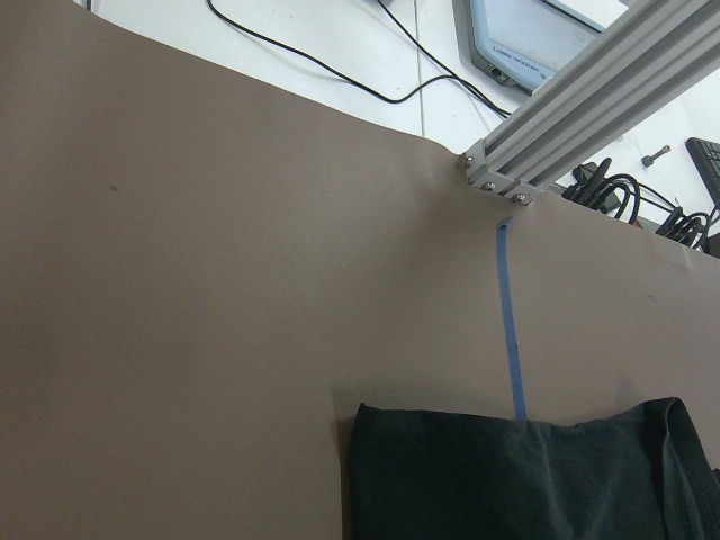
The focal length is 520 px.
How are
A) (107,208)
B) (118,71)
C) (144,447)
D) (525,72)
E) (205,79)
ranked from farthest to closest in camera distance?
(525,72), (205,79), (118,71), (107,208), (144,447)

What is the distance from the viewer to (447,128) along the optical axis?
0.623 meters

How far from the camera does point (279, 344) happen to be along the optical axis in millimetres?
293

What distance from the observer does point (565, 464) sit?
35.6 cm

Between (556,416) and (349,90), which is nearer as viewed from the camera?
(556,416)

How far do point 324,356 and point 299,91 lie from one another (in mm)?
330

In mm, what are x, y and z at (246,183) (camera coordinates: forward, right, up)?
(327, -71, 56)

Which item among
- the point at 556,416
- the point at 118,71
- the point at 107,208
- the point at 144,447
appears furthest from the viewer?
the point at 556,416

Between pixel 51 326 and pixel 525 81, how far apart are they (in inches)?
25.78

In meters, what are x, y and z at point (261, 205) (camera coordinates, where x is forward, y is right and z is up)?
(0.325, -0.062, 0.042)

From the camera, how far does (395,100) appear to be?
0.599m

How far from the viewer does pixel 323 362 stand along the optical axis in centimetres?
30.1

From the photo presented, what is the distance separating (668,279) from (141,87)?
0.498 metres

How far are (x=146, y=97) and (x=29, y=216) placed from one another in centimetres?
10.4

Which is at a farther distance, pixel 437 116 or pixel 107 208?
pixel 437 116

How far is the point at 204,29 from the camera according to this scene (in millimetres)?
506

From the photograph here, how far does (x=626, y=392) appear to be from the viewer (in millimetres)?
417

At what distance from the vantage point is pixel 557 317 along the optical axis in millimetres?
415

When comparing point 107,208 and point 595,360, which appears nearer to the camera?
point 107,208

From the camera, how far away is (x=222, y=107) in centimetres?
34.2

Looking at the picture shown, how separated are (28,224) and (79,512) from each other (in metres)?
0.137

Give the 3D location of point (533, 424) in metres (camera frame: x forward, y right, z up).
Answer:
(0.356, 0.118, -0.103)

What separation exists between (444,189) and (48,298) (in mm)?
280
